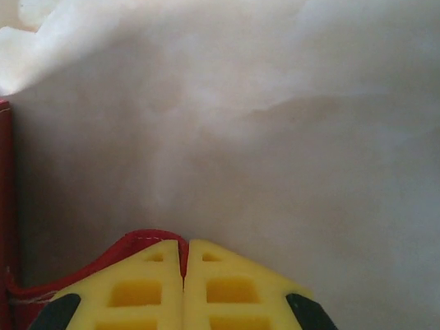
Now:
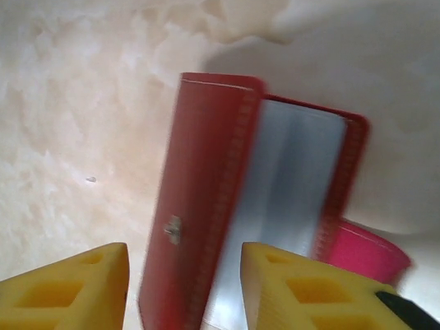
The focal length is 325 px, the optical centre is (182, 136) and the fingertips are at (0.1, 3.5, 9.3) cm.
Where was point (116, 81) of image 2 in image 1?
out of view
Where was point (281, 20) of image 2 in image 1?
[26, 2]
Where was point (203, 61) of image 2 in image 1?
out of view
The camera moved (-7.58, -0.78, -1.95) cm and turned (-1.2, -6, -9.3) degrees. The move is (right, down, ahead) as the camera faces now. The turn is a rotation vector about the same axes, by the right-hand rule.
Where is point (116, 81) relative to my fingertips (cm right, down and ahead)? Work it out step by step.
Match in image 1: out of view, so can't triangulate
Depth by eye ≈ 18.4 cm
Right of the camera = (x - centre x) * depth / focal length = (116 - 182) * 18.4 / 325 = -3.7 cm
Down from the camera = (y - centre y) * depth / focal length = (81 - 136) * 18.4 / 325 = -3.1 cm
Offset = (right, down, depth) - fingertips = (-3.7, -3.1, 18.4) - (0.1, 3.5, 9.3) = (-3.8, -6.6, 9.1) cm
Would the fingertips close on that exact spot? no
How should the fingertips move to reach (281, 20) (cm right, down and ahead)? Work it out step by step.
Match in image 1: (26, 2)
Lens distortion: small
Without the rotation = (26, 2) rotated by (1.2, 6, 9.3) degrees = (88, -21)
Disparity in x = 88 - 281 = -193 px
Pixels from centre = 88 - 182 = -94 px
Depth = (focal length * move right - pixels from centre * move ahead) / disparity = (325 * (-7.58) - (-94) * (-1.95)) / (-193) = (-2463.5 - 183.3) / (-193) = -2646.8 / (-193) = 13.7 cm
Right of the camera = (x - centre x) * depth / focal length = (281 - 182) * 13.7 / 325 = 4.2 cm
Down from the camera = (y - centre y) * depth / focal length = (20 - 136) * 13.7 / 325 = -4.9 cm
Offset = (right, down, depth) - fingertips = (4.2, -4.9, 13.7) - (0.1, 3.5, 9.3) = (4.1, -8.4, 4.4) cm
Would the fingertips close on that exact spot? no
